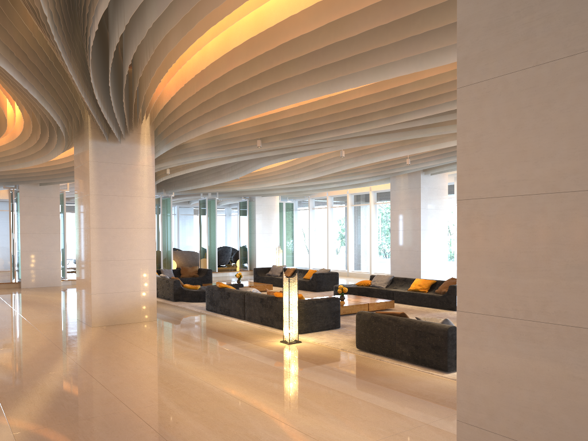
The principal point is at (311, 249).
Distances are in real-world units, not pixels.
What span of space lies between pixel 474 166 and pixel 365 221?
18168 millimetres

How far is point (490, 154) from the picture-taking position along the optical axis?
106 inches

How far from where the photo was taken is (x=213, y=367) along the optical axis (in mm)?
6593

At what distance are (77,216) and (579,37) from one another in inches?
395

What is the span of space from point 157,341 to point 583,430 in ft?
23.1

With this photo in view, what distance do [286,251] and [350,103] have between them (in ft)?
53.7

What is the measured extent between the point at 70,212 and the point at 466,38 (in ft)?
84.6

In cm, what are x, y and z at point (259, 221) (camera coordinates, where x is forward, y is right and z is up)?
(2286, -233, 128)

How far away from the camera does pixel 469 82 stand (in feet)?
9.15

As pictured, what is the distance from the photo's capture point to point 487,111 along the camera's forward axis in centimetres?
270

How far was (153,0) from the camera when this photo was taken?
15.4 feet

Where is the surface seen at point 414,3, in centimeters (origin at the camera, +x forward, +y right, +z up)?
(472, 96, 228)

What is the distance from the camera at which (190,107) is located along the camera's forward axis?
826cm

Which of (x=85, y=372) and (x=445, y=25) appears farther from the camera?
(x=85, y=372)

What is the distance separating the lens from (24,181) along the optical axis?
16932 millimetres

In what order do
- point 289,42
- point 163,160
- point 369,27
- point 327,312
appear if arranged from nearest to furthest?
point 369,27 → point 289,42 → point 327,312 → point 163,160

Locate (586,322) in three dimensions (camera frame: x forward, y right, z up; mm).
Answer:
(2312, 1248, -332)

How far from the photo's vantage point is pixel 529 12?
2503 millimetres

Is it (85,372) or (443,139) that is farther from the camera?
(443,139)

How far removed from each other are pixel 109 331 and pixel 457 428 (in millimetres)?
7710

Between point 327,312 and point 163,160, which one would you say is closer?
point 327,312

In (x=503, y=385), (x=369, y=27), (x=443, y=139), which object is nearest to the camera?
(x=503, y=385)

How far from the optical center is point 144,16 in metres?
4.98
